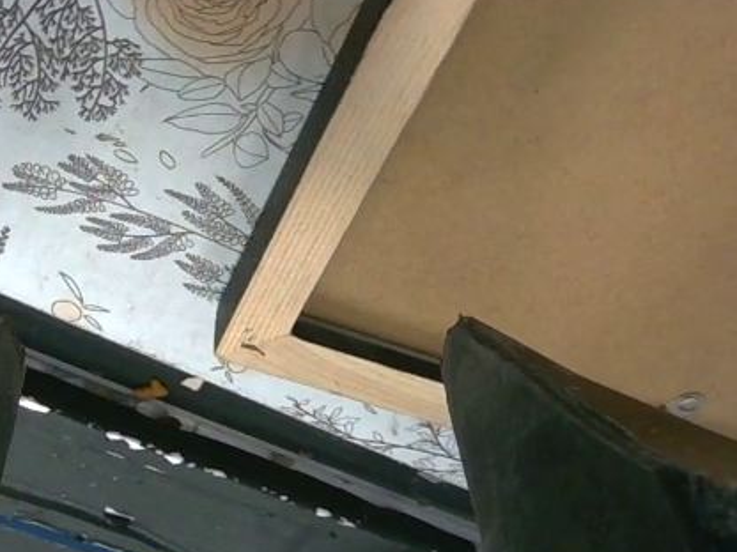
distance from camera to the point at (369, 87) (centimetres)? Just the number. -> 16
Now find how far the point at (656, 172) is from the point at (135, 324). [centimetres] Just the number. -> 14
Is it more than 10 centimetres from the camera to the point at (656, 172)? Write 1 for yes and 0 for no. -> 1
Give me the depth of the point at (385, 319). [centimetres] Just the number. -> 20
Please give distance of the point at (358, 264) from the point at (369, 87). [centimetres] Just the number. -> 5
